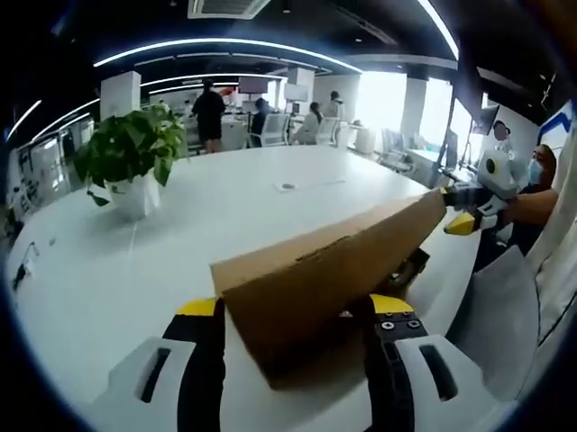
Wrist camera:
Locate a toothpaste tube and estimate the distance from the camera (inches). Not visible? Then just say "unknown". unknown
Camera-to-white table near [225, 207] range? In inches, please. No need to be exact. Not visible? Then just say "unknown". 20 in
